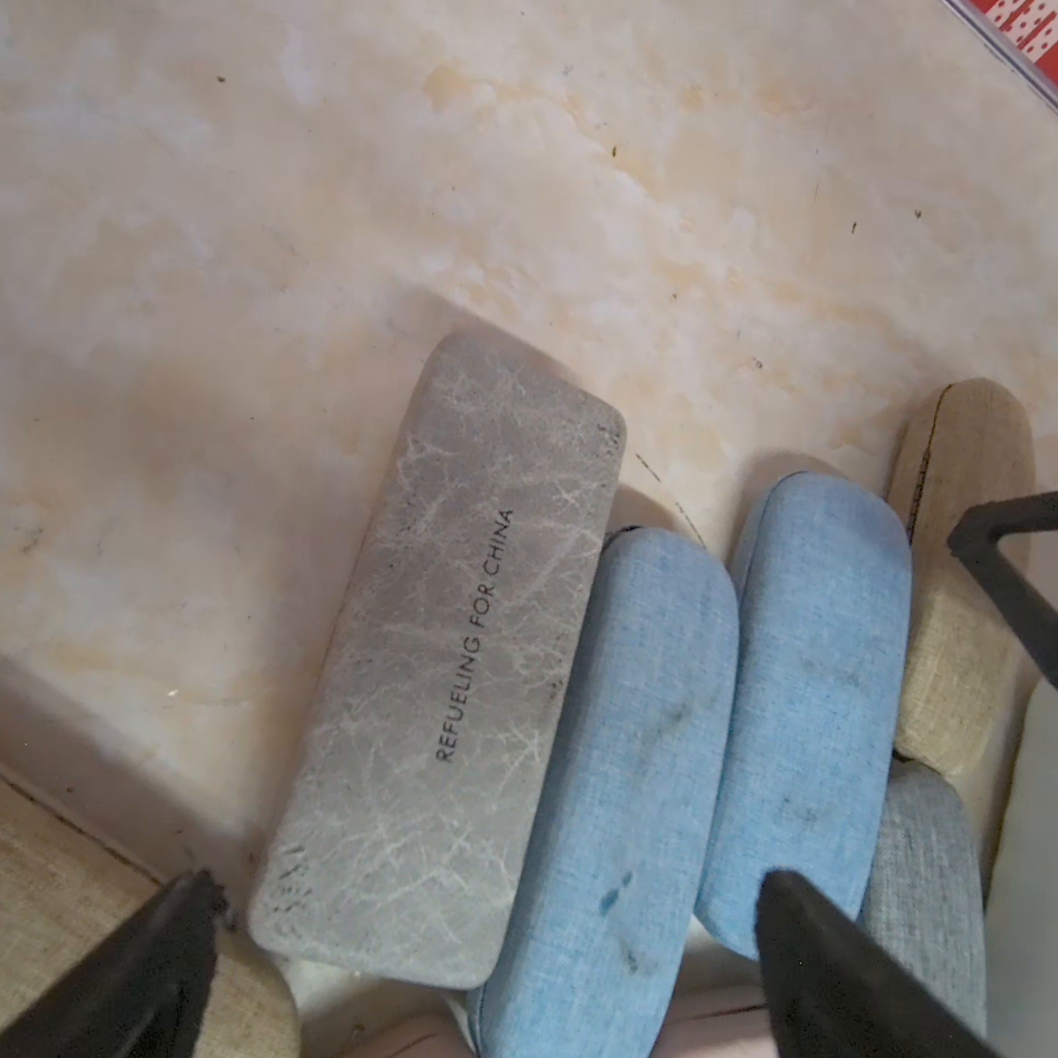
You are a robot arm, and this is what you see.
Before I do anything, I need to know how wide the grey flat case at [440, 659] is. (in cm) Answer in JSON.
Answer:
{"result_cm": 6.5}
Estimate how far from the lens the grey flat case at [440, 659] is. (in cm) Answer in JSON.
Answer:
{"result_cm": 16.5}
